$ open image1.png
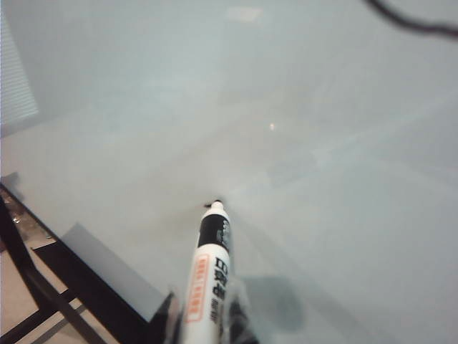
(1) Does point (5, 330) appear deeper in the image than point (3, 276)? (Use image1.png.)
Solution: No
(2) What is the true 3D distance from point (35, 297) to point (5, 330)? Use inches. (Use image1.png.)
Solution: About 5.0 inches
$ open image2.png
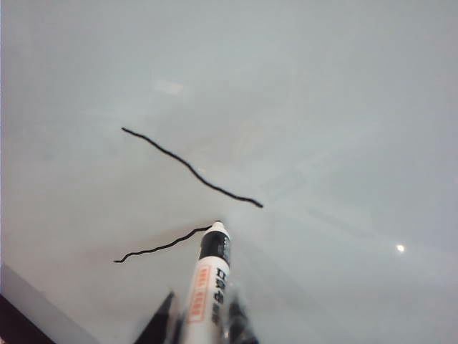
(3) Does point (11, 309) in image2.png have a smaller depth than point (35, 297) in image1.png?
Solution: Yes
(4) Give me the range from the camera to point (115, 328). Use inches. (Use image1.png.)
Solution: About 15.8 inches
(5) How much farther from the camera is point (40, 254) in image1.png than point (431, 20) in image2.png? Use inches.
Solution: 13.1 inches
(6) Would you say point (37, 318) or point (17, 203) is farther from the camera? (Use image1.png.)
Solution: Point (37, 318)
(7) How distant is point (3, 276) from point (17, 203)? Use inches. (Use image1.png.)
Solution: About 33.6 inches
